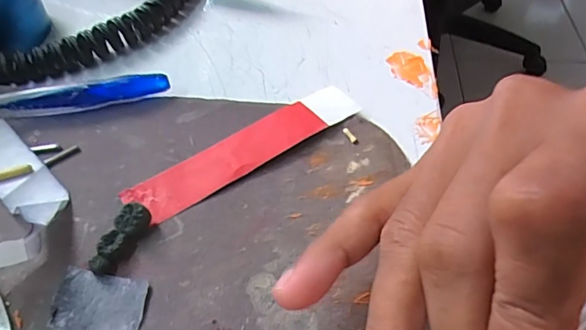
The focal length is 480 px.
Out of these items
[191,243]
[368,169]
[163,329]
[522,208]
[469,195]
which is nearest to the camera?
[522,208]

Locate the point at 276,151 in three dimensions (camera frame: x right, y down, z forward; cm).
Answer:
(-0.6, -0.5, 19.1)

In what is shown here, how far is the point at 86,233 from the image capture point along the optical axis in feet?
0.555

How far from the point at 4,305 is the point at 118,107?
0.094 metres

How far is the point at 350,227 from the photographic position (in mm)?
141

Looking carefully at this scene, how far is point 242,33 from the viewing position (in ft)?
0.823

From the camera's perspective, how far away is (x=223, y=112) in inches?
8.17

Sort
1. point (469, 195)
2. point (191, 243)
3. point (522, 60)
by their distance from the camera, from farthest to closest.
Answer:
point (522, 60)
point (191, 243)
point (469, 195)

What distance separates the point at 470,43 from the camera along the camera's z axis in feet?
4.641

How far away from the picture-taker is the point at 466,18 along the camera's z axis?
141.7cm

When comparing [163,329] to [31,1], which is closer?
[163,329]

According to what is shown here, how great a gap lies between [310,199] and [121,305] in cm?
7.4

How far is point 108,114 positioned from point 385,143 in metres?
0.119

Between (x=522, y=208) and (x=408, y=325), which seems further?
(x=408, y=325)

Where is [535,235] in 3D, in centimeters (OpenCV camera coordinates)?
(4.6, 1.3, 9.3)

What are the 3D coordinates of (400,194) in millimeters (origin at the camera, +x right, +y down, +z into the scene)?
(33, 9, 148)

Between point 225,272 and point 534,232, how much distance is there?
9.8 cm

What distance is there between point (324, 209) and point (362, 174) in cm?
2.3

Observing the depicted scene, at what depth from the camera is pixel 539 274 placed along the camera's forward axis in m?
0.094

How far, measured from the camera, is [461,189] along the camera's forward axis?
0.124m

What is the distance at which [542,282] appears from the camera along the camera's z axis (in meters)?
0.095

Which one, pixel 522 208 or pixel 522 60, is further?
pixel 522 60

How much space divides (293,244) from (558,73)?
1.478 metres
